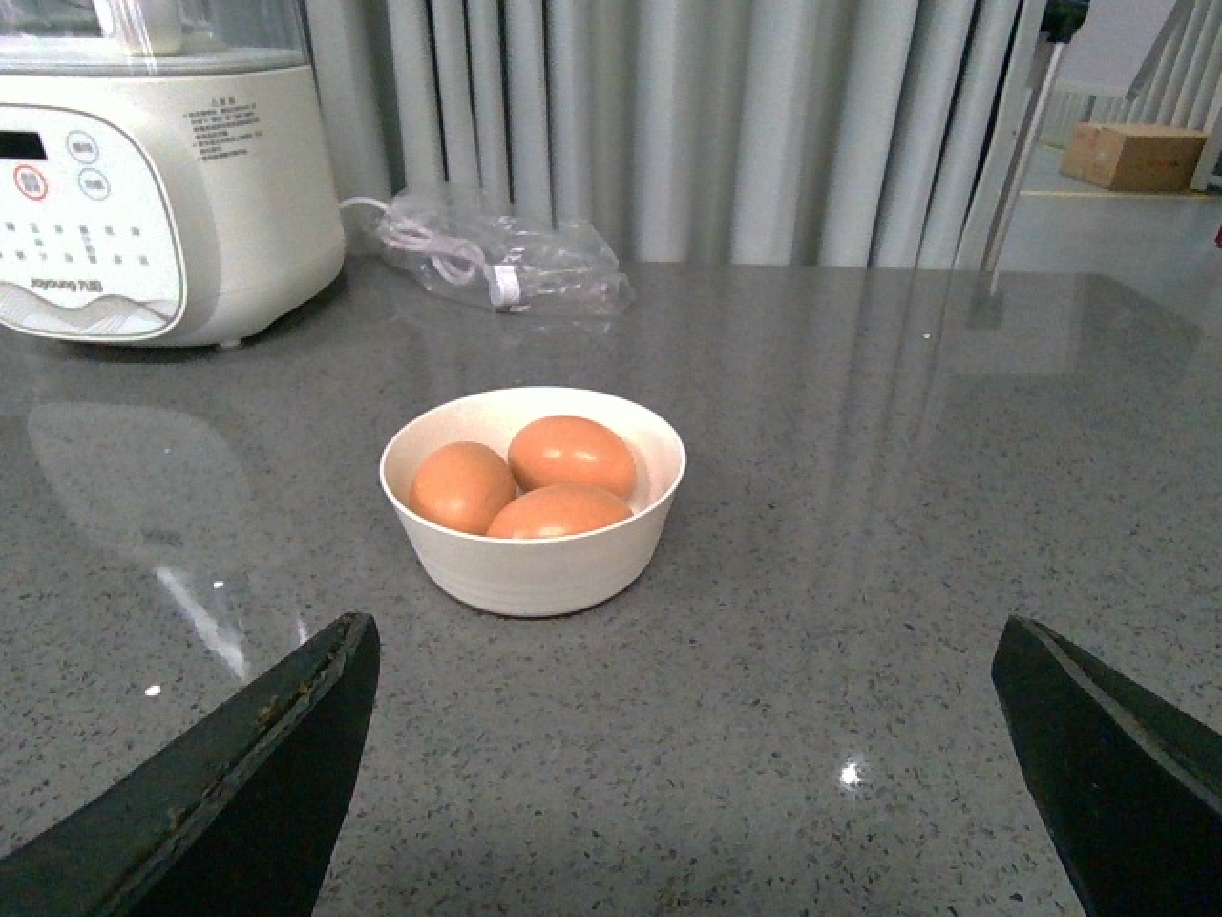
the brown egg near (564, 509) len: 0.05 m
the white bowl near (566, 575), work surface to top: 0.05 m
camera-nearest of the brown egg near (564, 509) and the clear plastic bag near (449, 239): The brown egg
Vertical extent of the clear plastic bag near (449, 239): 0.06 m
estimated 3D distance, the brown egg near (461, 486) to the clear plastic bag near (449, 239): 0.39 m
